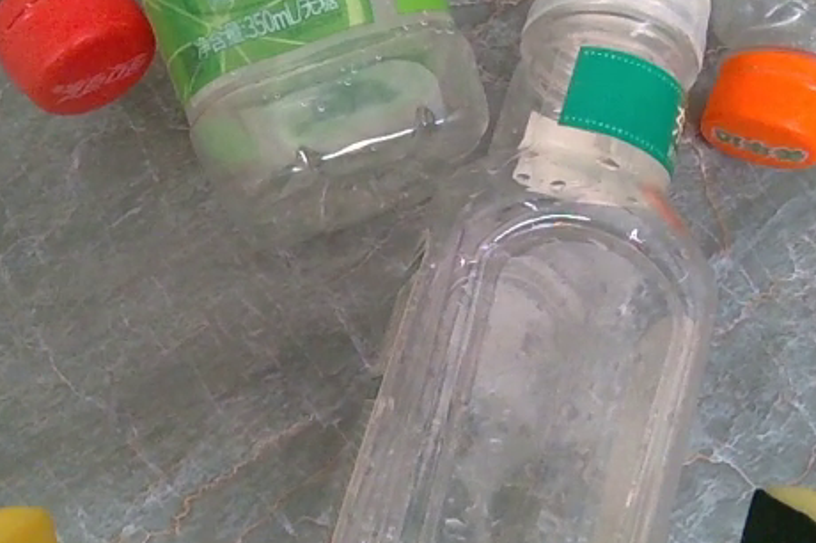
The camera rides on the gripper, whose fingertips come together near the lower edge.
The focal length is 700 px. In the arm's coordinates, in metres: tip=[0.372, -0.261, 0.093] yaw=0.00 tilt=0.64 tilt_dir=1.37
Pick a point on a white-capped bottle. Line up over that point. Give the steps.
White-capped bottle: at (538, 371)
Going straight down, the gripper lands at: (355, 465)
Offset right in the picture: about 0.027 m
Offset up in the picture: about 0.020 m
Picture right, in the arm's axes = (cos(yaw), sin(yaw)) = (cos(0.00), sin(0.00)) = (1.000, 0.000)
Picture up, in the arm's axes = (-sin(yaw), cos(yaw)) = (0.000, 1.000)
Move = offset right * picture right + offset up * picture up = 0.027 * (1.000, 0.000) + 0.020 * (0.000, 1.000) = (0.027, 0.020) m
New position = tip + move = (0.372, -0.261) + (0.027, 0.020) = (0.399, -0.241) m
Distance to move = sqrt(0.027^2 + 0.020^2) = 0.034 m
Lined up already (within 0.02 m)? 0.034 >= 0.02, so no
